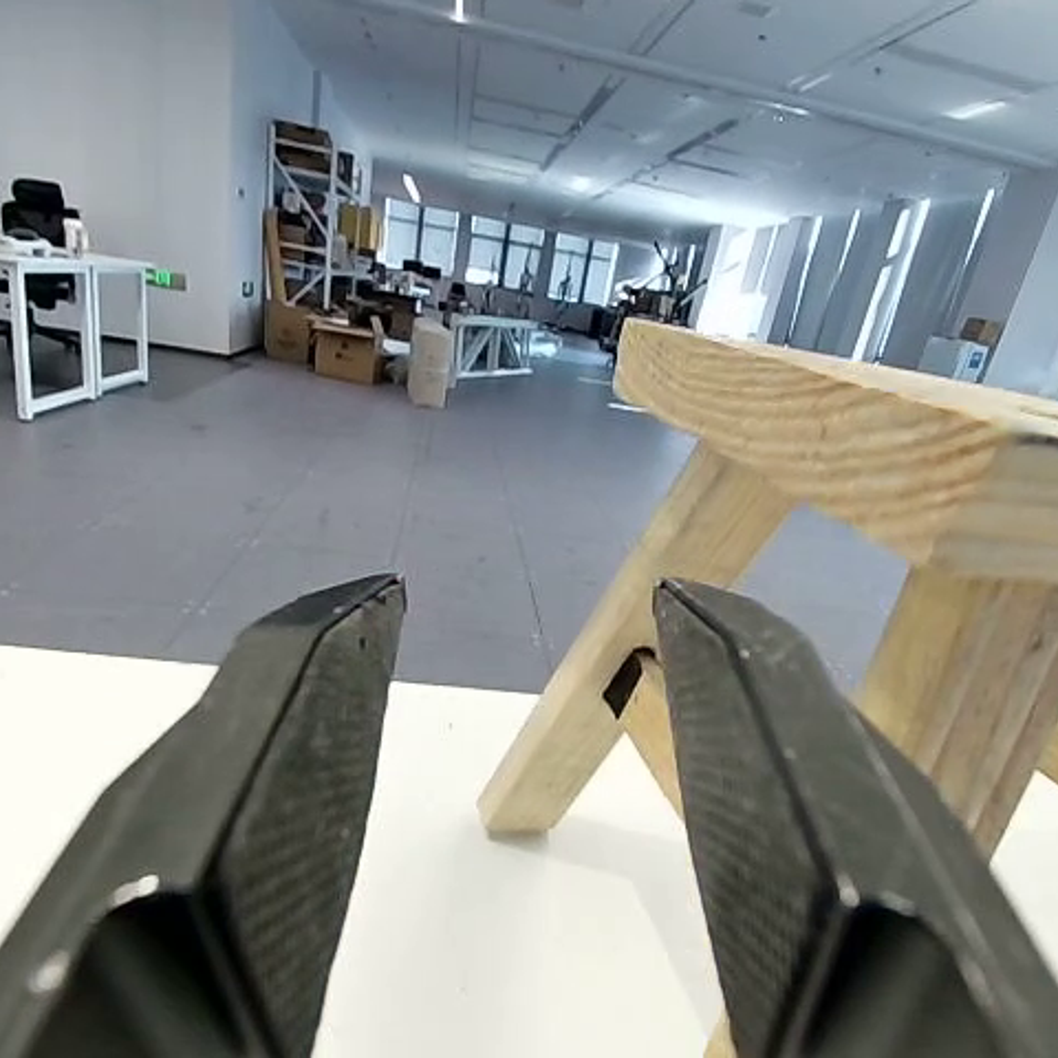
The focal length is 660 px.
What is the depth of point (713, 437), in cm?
15.8
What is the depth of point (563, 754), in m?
0.292
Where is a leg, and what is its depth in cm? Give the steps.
Location: (977, 666)
Edge pixels: (882, 644), (1057, 723)
Apparent size = √((1057 - 882)² + (723 - 644)²) = 192 px
True size ≈ 3.2 cm
Depth = focal length · true size / apparent size = 660 · 3.2 / 192 = 11.0 cm
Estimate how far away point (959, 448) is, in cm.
8.6
